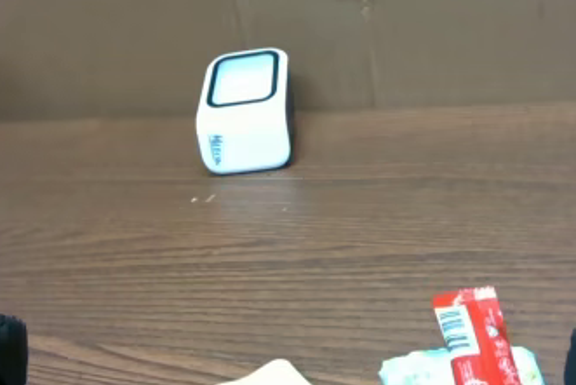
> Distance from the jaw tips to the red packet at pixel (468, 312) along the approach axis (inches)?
5.9
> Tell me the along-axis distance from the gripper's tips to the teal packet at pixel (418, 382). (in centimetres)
12.2
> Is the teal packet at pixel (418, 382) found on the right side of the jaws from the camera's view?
Yes
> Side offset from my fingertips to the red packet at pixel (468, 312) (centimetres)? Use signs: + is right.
+8.4
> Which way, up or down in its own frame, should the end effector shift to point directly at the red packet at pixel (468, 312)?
down
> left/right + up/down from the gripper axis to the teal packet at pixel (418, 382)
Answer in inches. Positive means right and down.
[+2.2, +5.6]
